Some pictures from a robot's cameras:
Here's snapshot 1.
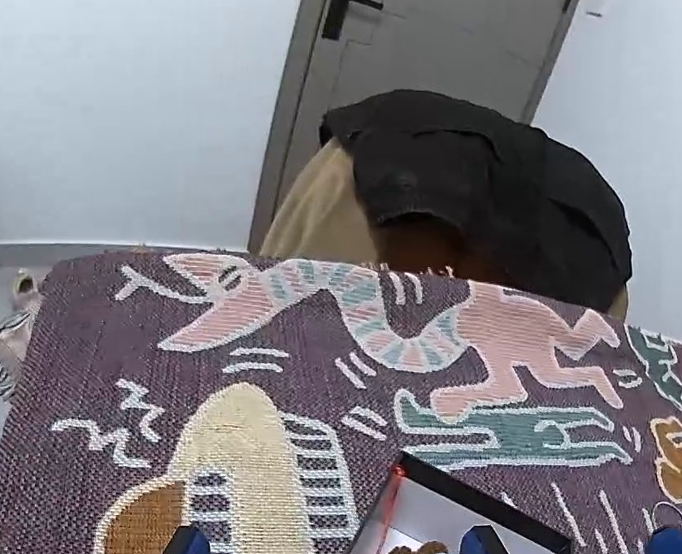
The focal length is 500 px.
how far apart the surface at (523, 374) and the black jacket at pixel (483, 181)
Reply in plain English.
Best guess: 0.302m.

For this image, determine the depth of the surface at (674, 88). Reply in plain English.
Approximately 1.081m.

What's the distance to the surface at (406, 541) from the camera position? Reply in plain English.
Approximately 0.246m.

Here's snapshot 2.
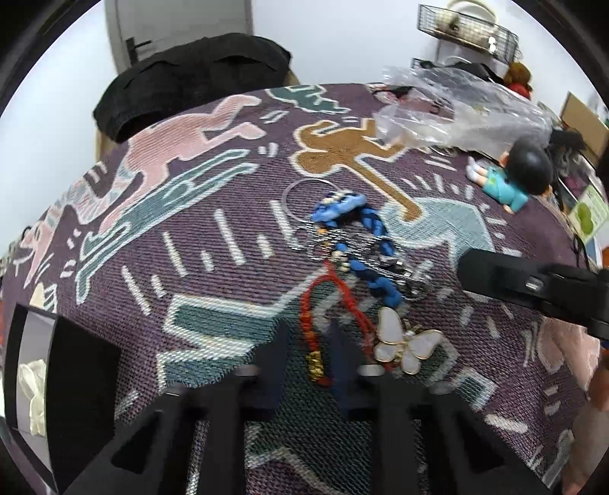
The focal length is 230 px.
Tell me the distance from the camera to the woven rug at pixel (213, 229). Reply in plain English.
Roughly 0.170m.

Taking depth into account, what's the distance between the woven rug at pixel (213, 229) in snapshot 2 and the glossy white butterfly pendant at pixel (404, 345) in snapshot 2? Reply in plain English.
I get 0.154m.

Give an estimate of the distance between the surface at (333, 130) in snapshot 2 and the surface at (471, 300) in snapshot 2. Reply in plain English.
About 0.239m apart.

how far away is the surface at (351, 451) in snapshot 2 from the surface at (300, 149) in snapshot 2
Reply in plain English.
~0.260m

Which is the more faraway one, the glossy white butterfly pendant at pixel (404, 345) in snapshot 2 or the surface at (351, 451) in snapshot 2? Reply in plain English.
The glossy white butterfly pendant at pixel (404, 345) in snapshot 2 lies farther out.

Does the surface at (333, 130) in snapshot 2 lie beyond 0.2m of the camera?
yes

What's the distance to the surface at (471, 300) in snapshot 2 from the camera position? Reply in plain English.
It's about 0.132m away.

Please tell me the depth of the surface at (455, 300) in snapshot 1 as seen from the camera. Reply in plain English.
The surface at (455, 300) in snapshot 1 sits about 0.444m away.

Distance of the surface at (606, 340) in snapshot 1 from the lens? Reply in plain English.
Around 0.488m.

